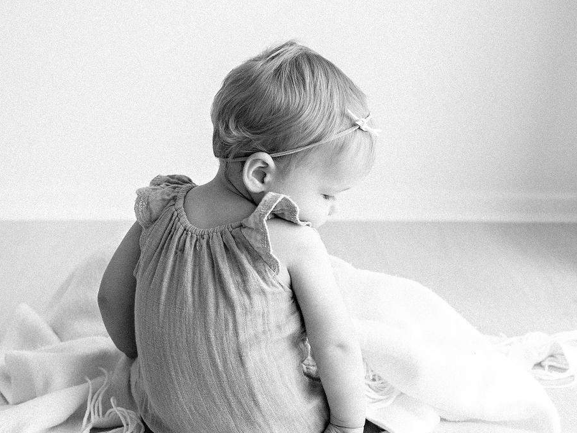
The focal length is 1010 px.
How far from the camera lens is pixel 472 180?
114 inches

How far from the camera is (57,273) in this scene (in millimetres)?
2351

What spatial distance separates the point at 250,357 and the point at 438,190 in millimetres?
1594

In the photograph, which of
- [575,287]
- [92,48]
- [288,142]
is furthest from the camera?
[92,48]

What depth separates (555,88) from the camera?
2.84 m

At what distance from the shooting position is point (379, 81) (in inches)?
111

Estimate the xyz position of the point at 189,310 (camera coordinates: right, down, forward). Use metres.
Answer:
(-0.14, 0.13, 1.40)

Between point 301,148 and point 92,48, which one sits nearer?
point 301,148

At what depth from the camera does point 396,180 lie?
290 cm

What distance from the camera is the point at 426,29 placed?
2.78 meters

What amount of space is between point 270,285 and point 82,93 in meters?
1.56

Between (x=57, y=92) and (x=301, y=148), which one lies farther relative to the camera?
(x=57, y=92)

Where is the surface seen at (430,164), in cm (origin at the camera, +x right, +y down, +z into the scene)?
(40, -15, 289)

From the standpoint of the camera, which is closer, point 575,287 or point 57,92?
point 575,287

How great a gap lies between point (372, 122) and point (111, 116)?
4.96 ft

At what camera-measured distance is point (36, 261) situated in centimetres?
244

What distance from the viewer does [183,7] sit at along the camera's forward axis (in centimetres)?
275

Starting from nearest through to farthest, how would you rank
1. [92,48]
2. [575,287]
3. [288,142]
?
[288,142]
[575,287]
[92,48]

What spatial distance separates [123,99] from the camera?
280 centimetres

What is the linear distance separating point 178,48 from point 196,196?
1384 millimetres

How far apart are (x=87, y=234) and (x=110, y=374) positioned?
1.07 metres

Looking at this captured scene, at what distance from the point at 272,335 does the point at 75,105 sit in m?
1.56

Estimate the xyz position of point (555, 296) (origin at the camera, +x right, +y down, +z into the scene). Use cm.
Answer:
(59, 18, 225)
